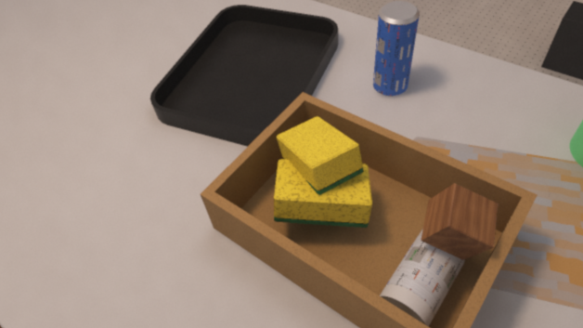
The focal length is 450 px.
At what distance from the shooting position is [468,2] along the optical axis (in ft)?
8.062

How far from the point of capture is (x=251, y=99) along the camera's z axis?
2.314ft

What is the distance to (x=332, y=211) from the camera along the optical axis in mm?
495

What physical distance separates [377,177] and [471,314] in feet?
0.742

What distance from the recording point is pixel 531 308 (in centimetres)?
47.5

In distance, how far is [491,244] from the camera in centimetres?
42.1

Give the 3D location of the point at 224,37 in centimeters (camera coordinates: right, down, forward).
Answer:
(-12.4, -23.2, 81.7)

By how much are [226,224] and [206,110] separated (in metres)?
0.244

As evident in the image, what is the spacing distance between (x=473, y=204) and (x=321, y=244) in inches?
7.11

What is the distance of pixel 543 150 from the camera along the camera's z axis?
0.603 meters

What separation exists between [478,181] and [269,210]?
0.811ft

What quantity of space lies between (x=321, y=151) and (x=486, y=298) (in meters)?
0.234

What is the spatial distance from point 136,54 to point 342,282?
23.47 inches

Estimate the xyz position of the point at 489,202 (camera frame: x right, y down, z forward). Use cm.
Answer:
(19.2, 3.7, 44.2)

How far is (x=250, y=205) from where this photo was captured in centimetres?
57.9

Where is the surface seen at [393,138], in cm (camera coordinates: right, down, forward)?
(12.0, -3.0, 53.7)

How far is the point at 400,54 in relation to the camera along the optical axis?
62.4 centimetres

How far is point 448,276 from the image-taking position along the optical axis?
45.5 cm
